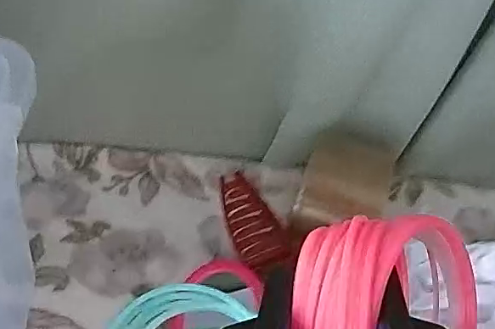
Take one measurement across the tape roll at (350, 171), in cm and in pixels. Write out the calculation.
Actual size ≈ 5.7 cm
Opposite edges: (303, 178), (386, 205)
Size in the image = √((386 - 303)² + (205 - 178)²) = 87 px
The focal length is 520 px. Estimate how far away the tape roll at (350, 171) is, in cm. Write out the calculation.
Depth = focal length × actual size / size in the image = 520 × 5.7 / 87 = 34.1 cm
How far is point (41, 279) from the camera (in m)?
0.302
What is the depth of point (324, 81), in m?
0.347
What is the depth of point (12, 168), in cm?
21.9
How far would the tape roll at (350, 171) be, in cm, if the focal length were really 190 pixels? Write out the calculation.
Depth = focal length × actual size / size in the image = 190 × 5.7 / 87 = 12.4 cm
